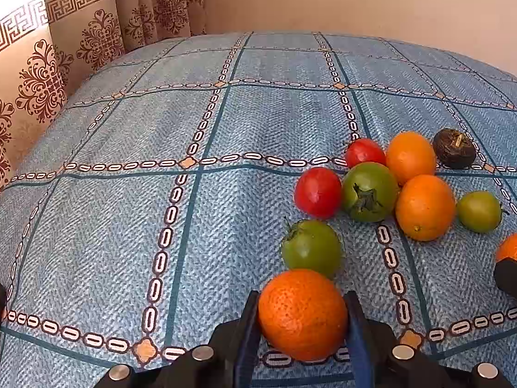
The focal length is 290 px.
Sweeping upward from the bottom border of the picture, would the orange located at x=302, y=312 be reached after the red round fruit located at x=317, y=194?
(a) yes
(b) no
b
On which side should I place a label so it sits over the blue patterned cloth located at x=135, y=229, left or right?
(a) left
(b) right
a
